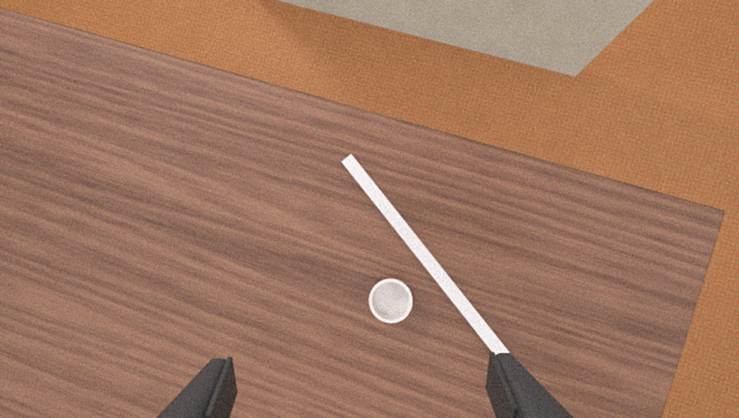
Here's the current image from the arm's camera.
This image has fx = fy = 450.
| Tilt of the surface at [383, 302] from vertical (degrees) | 90 |
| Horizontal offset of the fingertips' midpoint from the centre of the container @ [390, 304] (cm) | 2.4 |
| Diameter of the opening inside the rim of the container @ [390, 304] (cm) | 3.2 |
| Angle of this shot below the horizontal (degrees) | 83 |
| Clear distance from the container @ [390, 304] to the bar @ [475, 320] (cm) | 2.2 |
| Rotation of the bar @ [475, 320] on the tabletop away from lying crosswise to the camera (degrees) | 52 |
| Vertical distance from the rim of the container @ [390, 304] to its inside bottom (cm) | 1.4 |
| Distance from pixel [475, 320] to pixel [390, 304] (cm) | 7.2 |
